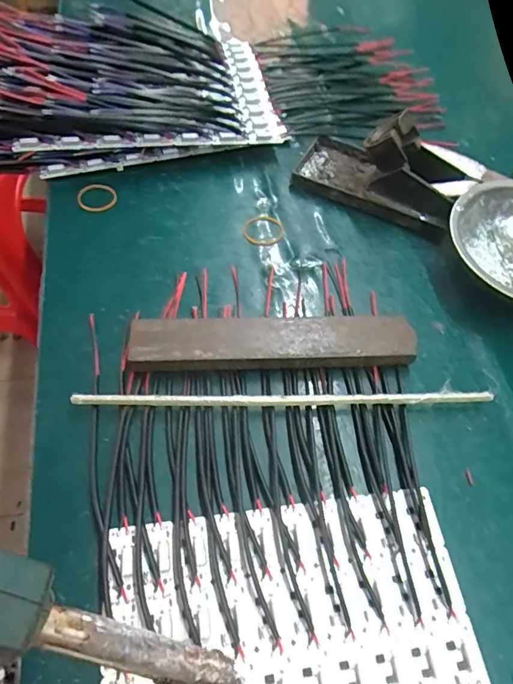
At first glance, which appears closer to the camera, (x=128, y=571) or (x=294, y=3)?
(x=128, y=571)

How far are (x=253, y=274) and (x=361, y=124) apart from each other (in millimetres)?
251

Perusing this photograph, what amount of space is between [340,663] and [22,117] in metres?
0.458

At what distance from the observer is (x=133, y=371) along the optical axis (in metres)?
0.322

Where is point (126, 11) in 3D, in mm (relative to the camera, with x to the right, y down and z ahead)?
(-133, -338, 473)

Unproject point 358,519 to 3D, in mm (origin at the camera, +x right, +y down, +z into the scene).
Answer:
(62, 108, 281)

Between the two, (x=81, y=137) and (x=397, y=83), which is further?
(x=397, y=83)

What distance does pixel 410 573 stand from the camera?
0.267 m

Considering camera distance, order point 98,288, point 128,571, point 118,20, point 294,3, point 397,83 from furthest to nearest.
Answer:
point 294,3, point 397,83, point 118,20, point 98,288, point 128,571

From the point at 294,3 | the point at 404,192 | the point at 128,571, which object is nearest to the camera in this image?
the point at 128,571

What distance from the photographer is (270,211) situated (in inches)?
16.41

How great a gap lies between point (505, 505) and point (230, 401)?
0.609 ft

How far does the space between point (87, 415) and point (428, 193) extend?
0.324 meters

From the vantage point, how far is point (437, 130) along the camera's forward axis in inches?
19.52

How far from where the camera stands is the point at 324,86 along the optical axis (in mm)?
518

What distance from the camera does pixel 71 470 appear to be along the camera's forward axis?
0.944 ft

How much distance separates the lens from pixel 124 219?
398mm

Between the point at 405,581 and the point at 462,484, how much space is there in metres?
0.072

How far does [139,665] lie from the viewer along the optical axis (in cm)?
17.2

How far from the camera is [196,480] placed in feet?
0.946

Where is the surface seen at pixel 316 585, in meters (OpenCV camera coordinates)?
(0.034, 0.138, 0.262)

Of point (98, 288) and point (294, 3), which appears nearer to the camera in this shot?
point (98, 288)
